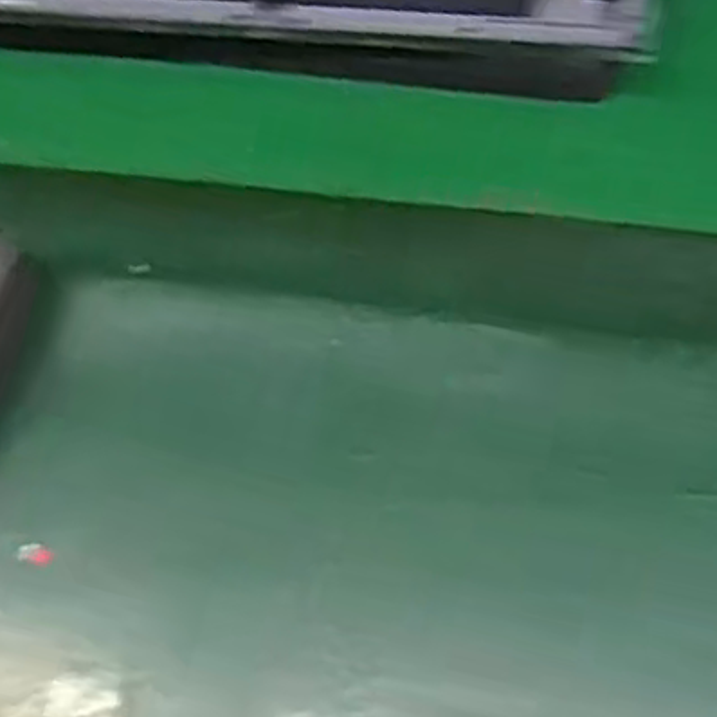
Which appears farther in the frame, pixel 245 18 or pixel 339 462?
pixel 245 18

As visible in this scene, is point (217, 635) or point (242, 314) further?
point (242, 314)

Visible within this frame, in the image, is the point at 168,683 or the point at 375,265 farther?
the point at 375,265

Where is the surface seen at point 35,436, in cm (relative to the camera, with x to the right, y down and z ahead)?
(-10.1, 2.4, 35.3)

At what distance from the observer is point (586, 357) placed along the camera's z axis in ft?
1.154

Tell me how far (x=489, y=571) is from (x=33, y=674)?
13.5 cm

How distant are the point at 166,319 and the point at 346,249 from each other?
2.48 inches

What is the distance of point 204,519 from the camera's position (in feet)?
1.109

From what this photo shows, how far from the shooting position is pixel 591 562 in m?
0.338

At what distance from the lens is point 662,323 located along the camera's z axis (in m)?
0.353

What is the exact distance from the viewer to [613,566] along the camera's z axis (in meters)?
0.337

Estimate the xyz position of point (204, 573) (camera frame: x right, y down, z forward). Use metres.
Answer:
(-0.045, 0.063, 0.334)

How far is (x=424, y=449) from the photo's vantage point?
1.140 ft

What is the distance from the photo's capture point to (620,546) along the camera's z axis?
33.8 centimetres

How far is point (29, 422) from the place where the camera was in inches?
13.99

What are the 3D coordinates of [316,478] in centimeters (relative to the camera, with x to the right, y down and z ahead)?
(-1.3, 3.6, 34.3)

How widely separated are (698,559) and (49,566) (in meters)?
0.190

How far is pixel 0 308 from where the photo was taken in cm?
35.0

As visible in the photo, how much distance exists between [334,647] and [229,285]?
0.386 ft

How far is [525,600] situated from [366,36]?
0.194 metres

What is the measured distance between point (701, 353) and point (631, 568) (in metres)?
0.068
